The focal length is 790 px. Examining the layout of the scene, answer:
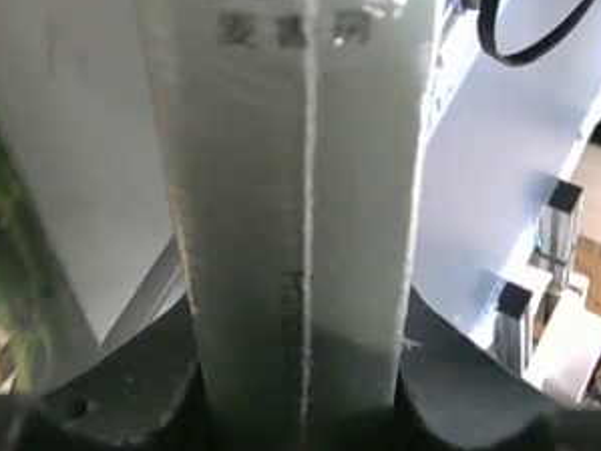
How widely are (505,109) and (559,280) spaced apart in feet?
1.518

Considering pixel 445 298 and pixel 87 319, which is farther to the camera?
pixel 445 298

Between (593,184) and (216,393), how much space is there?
14.145ft

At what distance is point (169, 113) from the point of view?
0.061 m

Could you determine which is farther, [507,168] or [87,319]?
[507,168]

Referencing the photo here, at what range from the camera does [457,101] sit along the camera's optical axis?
0.385 meters

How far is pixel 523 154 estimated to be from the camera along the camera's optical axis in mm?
563

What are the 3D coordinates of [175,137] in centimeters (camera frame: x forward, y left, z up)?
(6.3, 1.0, 0.7)

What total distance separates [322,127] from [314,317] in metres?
0.021

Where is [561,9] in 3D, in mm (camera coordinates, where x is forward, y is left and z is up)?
(487, -166, 137)

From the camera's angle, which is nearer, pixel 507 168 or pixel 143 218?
pixel 143 218

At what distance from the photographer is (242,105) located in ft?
0.198

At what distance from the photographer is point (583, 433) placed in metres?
0.034

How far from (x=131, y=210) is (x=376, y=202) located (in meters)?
0.143

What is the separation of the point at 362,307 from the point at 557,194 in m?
0.701

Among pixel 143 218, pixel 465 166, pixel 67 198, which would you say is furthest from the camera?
pixel 465 166

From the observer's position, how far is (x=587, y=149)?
415.7 cm

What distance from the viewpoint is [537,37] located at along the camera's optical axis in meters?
0.462

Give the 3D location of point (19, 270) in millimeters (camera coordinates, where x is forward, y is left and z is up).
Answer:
(152, 54, -8)

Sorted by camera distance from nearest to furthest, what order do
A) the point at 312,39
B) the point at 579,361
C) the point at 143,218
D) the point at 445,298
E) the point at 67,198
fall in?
the point at 312,39, the point at 67,198, the point at 143,218, the point at 445,298, the point at 579,361

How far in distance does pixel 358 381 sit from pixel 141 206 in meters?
0.134

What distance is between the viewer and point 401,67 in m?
0.059

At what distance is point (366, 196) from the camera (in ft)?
0.220
